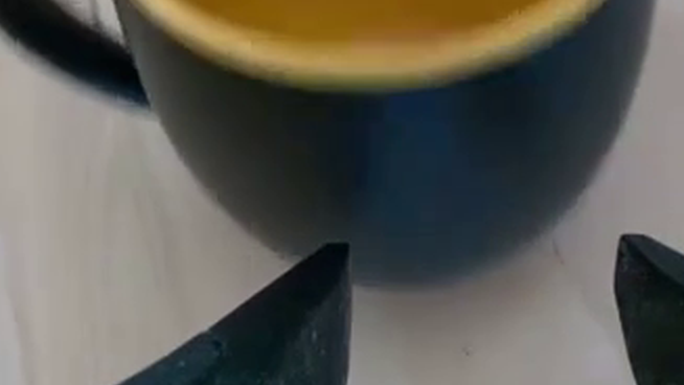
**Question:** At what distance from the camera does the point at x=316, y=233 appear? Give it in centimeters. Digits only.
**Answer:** 12.9

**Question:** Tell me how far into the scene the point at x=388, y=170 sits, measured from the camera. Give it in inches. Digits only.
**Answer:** 4.3

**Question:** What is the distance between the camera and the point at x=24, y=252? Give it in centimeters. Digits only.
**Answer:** 20.5

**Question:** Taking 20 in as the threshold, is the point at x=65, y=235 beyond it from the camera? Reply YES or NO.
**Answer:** NO

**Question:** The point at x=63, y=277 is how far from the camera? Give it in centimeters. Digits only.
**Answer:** 20.0

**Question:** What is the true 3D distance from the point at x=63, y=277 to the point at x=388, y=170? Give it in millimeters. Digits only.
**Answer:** 125

